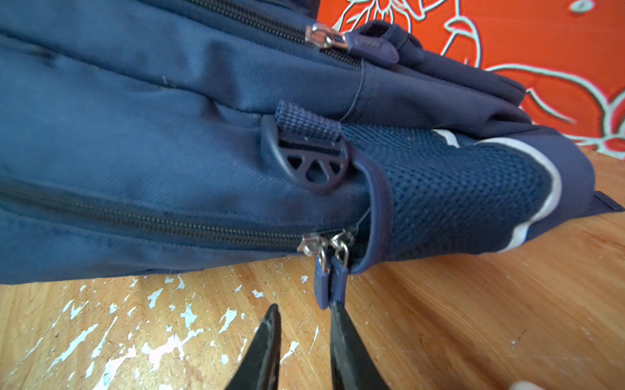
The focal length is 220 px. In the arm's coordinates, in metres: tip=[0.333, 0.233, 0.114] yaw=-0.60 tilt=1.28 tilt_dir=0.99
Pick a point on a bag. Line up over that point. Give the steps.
Bag: at (211, 136)
Spot straight below the gripper: (315, 364)
Error right in the picture ≈ -0.028 m
Error up in the picture ≈ 0.038 m
Picture right, in the arm's axes = (cos(yaw), sin(yaw)) = (cos(-0.60), sin(-0.60)) = (0.825, -0.565)
Picture up, in the arm's axes = (-sin(yaw), cos(yaw)) = (0.565, 0.825)
Move = error right × picture right + error up × picture up = -0.028 × (0.825, -0.565) + 0.038 × (0.565, 0.825) = (-0.002, 0.047) m
Target = tip + move = (0.333, 0.233) + (-0.002, 0.047) = (0.331, 0.280) m
Distance to move = √((-0.002)² + 0.047²) = 0.047 m
Lined up to begin with (within 0.02 m)? 0.047 ≥ 0.02, so no
